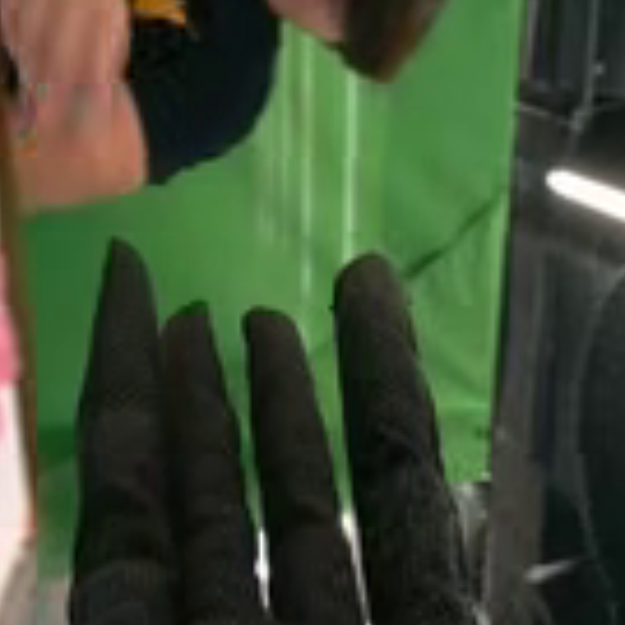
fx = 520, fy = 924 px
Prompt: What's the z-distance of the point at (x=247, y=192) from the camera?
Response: 142.6 centimeters.

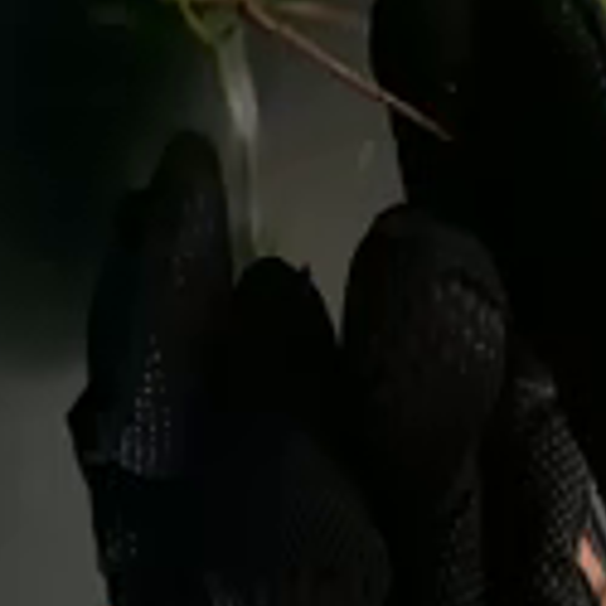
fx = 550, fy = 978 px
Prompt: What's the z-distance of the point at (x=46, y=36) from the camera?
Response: 10.2 centimeters.

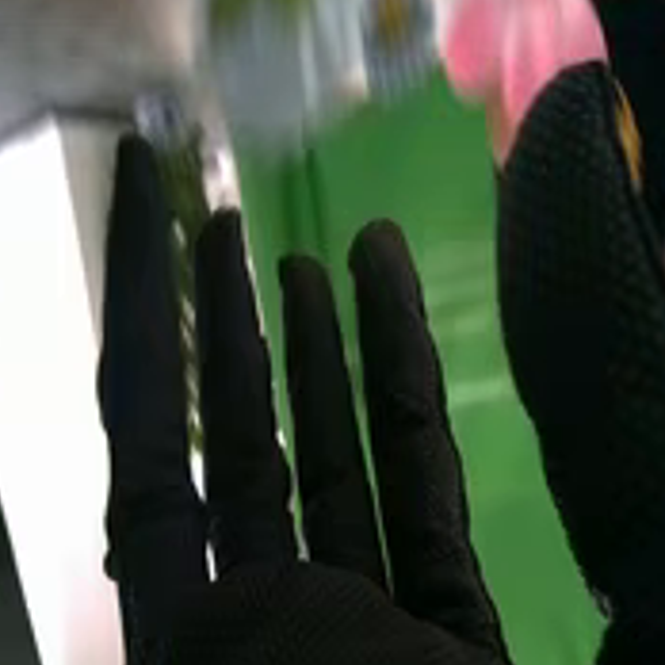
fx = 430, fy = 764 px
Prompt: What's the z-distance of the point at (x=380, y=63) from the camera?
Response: 19.6 centimeters.

